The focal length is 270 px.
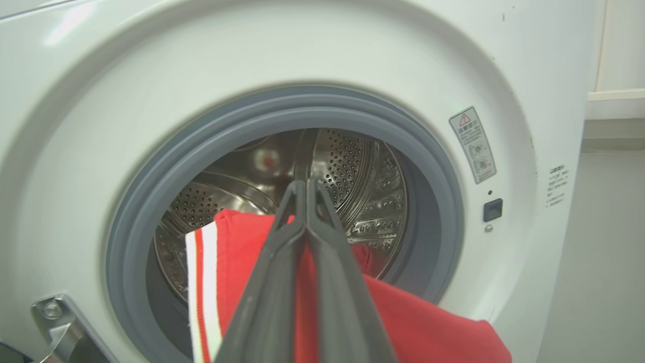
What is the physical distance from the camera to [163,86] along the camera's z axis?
175 mm

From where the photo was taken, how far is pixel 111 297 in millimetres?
221

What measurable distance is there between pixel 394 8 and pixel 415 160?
0.413ft

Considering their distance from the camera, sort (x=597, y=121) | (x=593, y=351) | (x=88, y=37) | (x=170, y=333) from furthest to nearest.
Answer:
1. (x=597, y=121)
2. (x=593, y=351)
3. (x=170, y=333)
4. (x=88, y=37)

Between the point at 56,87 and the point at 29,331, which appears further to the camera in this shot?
the point at 29,331

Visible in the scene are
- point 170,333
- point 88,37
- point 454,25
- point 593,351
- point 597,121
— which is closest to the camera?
point 88,37

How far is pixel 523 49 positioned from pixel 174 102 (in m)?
0.272

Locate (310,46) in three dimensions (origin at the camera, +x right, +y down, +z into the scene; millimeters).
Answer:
(-9, -95, 189)

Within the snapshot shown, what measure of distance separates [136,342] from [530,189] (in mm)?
413

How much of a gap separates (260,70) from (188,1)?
57 millimetres

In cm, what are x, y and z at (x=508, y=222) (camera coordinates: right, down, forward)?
(21.0, 4.6, 31.5)

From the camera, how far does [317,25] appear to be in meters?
0.184

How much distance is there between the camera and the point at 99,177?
0.610ft

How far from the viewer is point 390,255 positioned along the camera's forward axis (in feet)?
1.294

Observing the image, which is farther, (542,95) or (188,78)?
(542,95)

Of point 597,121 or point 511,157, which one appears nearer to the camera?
point 511,157

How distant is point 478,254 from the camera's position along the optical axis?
325 mm

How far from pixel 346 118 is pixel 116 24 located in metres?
0.158

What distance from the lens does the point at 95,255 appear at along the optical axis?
0.206 meters

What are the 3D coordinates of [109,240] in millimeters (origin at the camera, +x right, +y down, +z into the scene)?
(-165, 46, 205)

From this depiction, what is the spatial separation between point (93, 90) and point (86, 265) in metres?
0.138

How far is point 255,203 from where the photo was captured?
634mm

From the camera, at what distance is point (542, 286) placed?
1.164 ft
